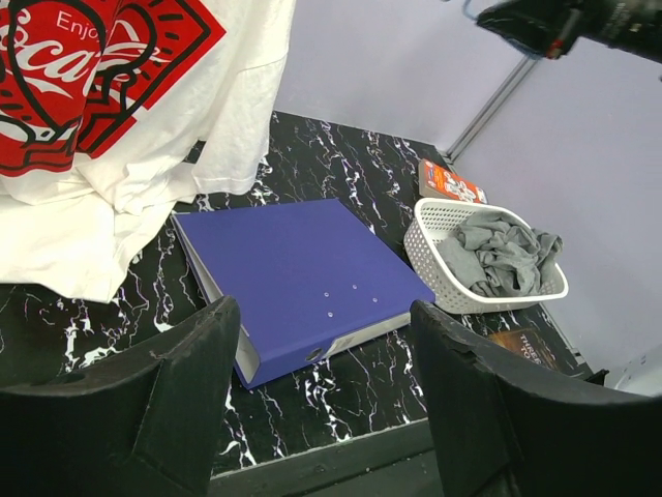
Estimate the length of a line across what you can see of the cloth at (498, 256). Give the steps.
True size ≈ 21.9 cm
Edges: (454, 237), (548, 279)
Size in the image = √((548 − 454)² + (279 − 237)²) = 103 px
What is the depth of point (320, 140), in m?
0.921
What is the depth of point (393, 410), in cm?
56.7
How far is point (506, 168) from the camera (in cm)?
109.1
